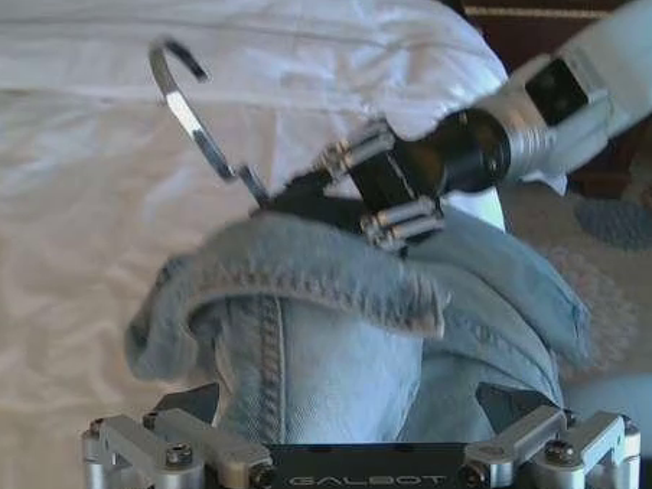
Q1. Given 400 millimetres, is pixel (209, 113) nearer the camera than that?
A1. no

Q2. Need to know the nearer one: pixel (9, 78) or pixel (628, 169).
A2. pixel (9, 78)

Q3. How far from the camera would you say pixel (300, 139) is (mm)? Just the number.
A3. 912

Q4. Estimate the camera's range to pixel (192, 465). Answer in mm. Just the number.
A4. 143

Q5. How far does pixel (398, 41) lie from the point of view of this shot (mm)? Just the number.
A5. 1106

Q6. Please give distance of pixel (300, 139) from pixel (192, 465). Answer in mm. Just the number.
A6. 801

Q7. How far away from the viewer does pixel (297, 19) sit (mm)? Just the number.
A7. 1117

